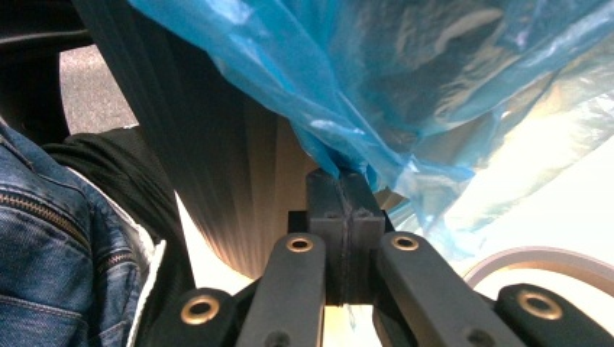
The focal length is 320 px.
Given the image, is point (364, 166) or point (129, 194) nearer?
point (364, 166)

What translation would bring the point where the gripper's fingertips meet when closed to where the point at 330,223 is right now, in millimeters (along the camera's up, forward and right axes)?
(-4, -32, -3)

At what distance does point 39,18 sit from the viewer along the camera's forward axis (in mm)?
366

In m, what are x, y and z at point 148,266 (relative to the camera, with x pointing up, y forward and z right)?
(-0.088, 0.297, -0.150)

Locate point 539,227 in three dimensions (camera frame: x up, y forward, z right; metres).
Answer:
(-0.053, 0.313, 0.234)

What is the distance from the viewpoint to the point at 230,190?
0.546 ft

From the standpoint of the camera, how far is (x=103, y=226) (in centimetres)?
28.4

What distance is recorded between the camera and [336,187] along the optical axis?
0.320 ft

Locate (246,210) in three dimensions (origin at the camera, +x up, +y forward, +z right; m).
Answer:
(-0.020, 0.175, -0.033)

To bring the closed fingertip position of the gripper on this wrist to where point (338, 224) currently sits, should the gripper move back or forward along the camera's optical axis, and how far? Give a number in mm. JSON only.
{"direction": "back", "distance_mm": 32}

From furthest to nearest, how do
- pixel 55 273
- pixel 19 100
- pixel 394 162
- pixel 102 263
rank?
pixel 19 100 → pixel 102 263 → pixel 55 273 → pixel 394 162

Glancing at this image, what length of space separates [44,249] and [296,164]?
0.194 m

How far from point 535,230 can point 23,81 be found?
24.00 inches

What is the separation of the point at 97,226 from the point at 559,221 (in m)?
0.449

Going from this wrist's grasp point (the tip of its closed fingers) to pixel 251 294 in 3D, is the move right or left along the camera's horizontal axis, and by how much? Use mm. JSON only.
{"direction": "left", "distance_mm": 21}

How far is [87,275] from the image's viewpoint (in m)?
0.232

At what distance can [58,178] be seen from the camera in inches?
10.09

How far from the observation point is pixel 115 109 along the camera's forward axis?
1193 mm

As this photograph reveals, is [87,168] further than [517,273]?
Yes

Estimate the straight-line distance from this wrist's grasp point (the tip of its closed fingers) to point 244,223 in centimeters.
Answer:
9.0

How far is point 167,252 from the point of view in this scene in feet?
1.010

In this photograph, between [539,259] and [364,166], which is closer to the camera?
[364,166]

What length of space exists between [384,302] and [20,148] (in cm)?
29.8

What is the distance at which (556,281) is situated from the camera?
0.281m

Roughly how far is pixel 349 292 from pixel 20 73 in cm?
48.8

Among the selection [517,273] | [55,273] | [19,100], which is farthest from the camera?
[19,100]

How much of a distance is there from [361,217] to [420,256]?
1.8 centimetres
